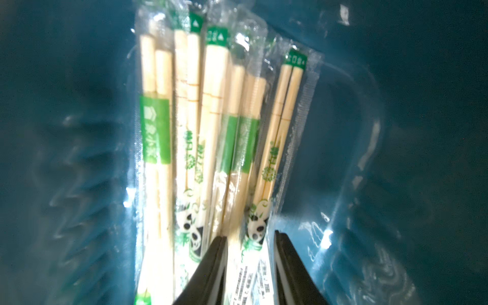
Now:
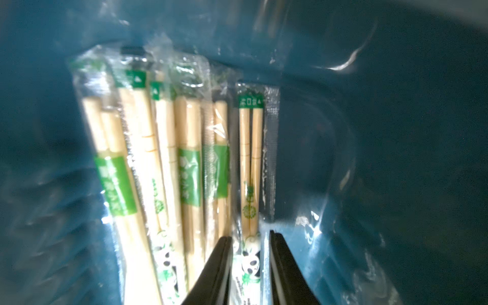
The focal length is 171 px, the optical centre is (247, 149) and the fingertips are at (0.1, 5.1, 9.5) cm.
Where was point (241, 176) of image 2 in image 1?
[269, 135]
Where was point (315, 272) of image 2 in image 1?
[325, 265]
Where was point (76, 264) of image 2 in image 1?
[94, 223]
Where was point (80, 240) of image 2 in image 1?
[99, 198]
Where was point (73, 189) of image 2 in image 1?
[98, 141]
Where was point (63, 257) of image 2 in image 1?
[78, 214]
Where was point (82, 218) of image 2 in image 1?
[104, 175]
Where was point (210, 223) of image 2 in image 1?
[230, 196]
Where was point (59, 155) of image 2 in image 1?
[85, 100]
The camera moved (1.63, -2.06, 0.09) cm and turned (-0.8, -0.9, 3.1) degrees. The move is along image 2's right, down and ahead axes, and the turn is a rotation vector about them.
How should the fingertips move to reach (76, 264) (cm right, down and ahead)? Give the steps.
In image 1: (94, 223)
Lens distortion: small
Corrected for the turn = (94, 223) rotated by (0.8, 0.9, -3.1) degrees = (104, 227)
Shift in y = 227 − 264 = -37 px
Pixels from centre = 227 − 149 = 78 px
Depth = (focal length × move down − pixels from centre × move ahead) ÷ shift = (171 × (-2.06) − 78 × 0.09) ÷ (-37) = (-352.26 − 7.02) ÷ (-37) = -359.28 ÷ (-37) = 9.7 cm
Right of the camera ≈ -9.7 cm
Down from the camera ≈ 6.1 cm
Offset = (right, down, depth) − fingertips = (-9.7, 6.1, 9.7) − (0.1, 5.1, 9.5) = (-9.8, 1.0, 0.2) cm
Between the fingers? no
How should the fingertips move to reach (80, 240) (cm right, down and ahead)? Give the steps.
In image 1: (99, 198)
Lens distortion: small
Corrected for the turn = (99, 198) rotated by (0.8, 0.9, -3.1) degrees = (107, 203)
Shift in y = 203 − 240 = -37 px
Pixels from centre = 203 − 149 = 54 px
Depth = (focal length × move down − pixels from centre × move ahead) ÷ shift = (171 × (-2.06) − 54 × 0.09) ÷ (-37) = (-352.26 − 4.86) ÷ (-37) = -357.12 ÷ (-37) = 9.7 cm
Right of the camera ≈ -9.5 cm
Down from the camera ≈ 4.8 cm
Offset = (right, down, depth) − fingertips = (-9.5, 4.8, 9.7) − (0.1, 5.1, 9.5) = (-9.6, -0.3, 0.2) cm
Between the fingers? no
